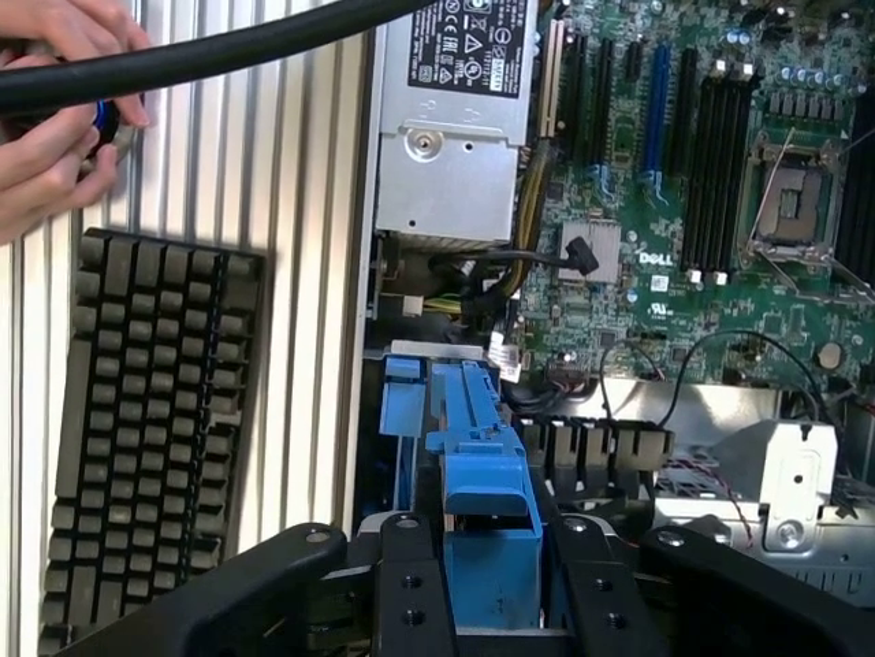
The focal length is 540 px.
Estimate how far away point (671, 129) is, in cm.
39.7
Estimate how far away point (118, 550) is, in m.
0.390
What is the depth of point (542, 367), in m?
0.412
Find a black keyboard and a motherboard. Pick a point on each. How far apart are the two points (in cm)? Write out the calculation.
Black keyboard: at (166, 311), depth ≈ 37.4 cm
Motherboard: at (712, 178), depth ≈ 40.3 cm
Gap in the image plane ≈ 41.0 cm
Depth gap = 40.3 − 37.4 = 2.9 cm
Total distance = √(gap in the image plane² + depth gap²) = √(41.0² + 2.9²) = 41.1 cm
